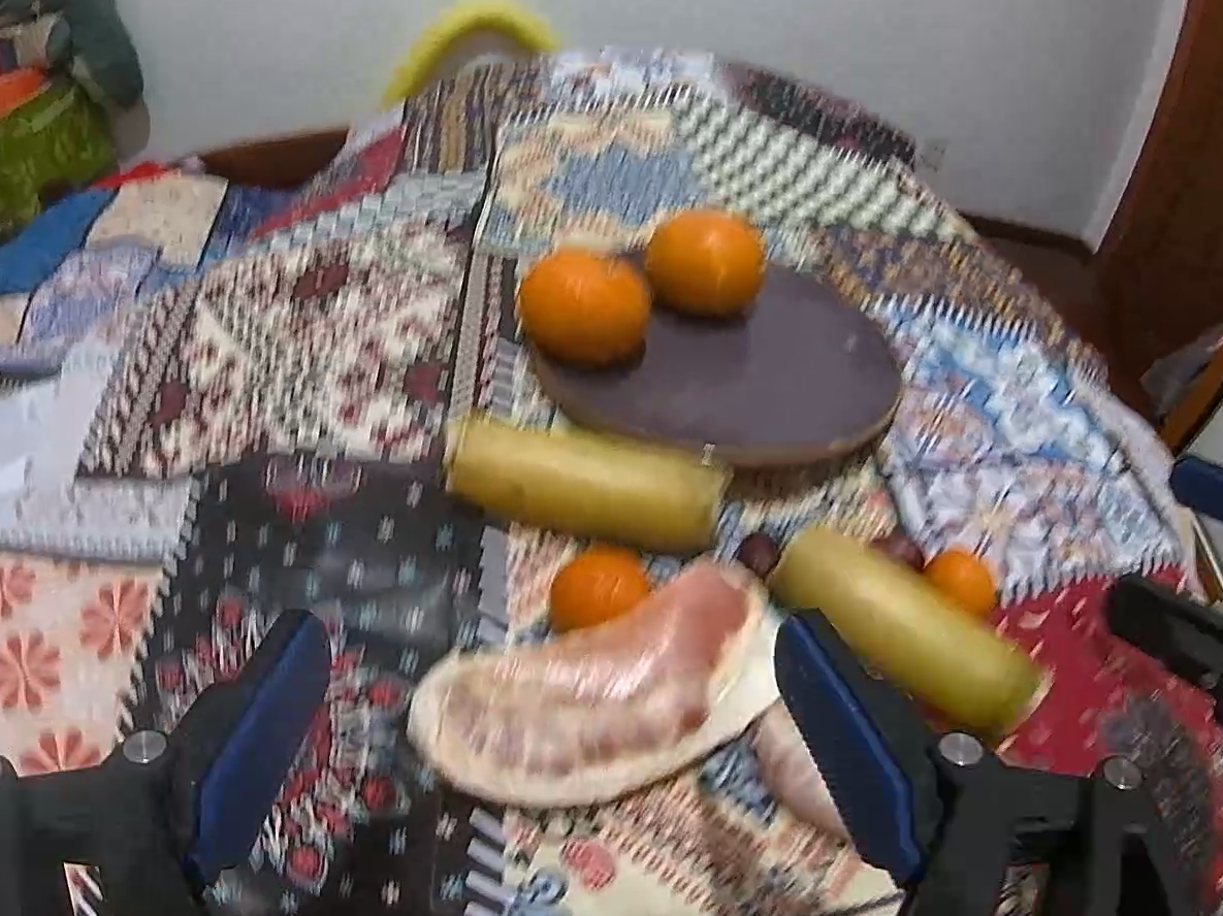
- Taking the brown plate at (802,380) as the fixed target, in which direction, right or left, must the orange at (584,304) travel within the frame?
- right
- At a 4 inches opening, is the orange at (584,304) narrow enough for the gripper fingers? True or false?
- true
